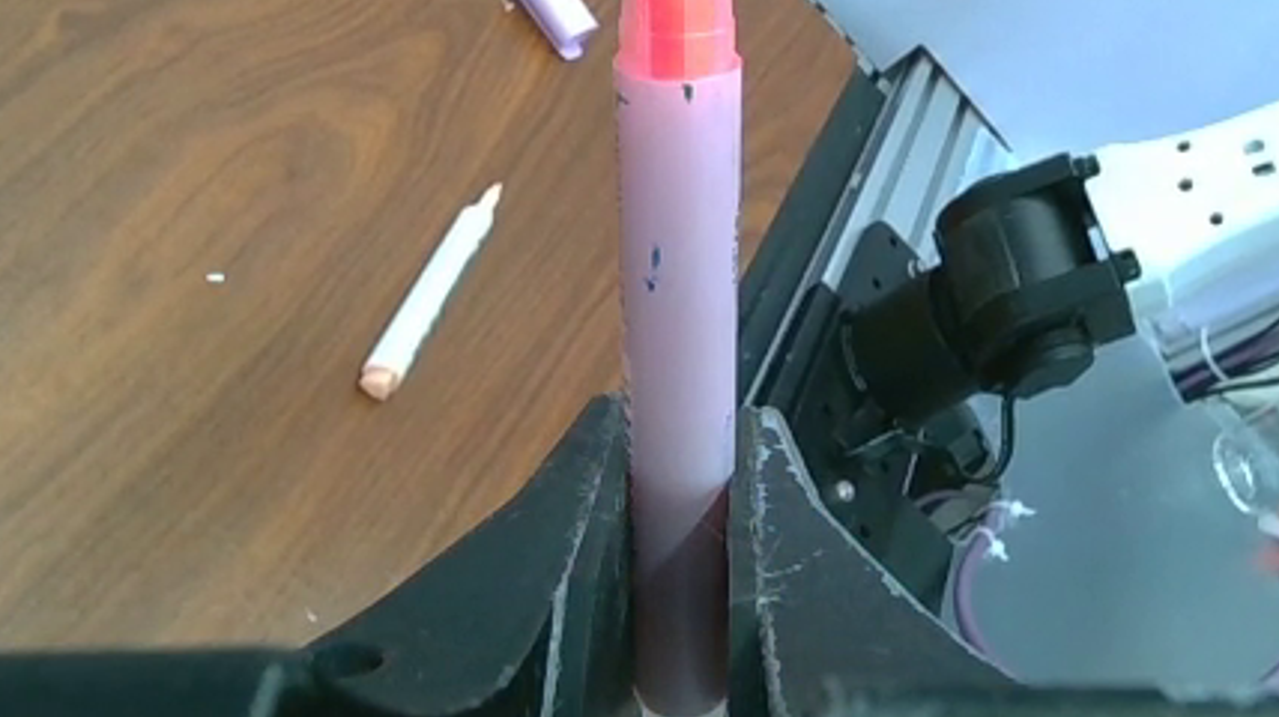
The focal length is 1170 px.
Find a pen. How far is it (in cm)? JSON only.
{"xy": [676, 73], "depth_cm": 9.6}
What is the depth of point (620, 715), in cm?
10.8
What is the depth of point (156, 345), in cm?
34.8
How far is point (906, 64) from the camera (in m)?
0.80
